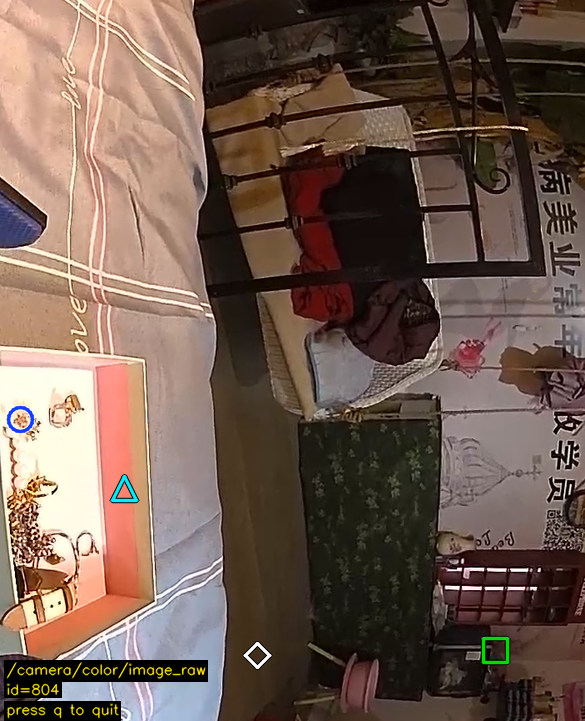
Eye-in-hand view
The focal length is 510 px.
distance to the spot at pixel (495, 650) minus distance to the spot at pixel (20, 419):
268 cm.
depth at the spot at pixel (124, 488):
38 cm.
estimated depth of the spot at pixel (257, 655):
201 cm.
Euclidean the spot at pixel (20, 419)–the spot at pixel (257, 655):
212 cm.
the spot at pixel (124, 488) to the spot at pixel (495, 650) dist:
359 cm.
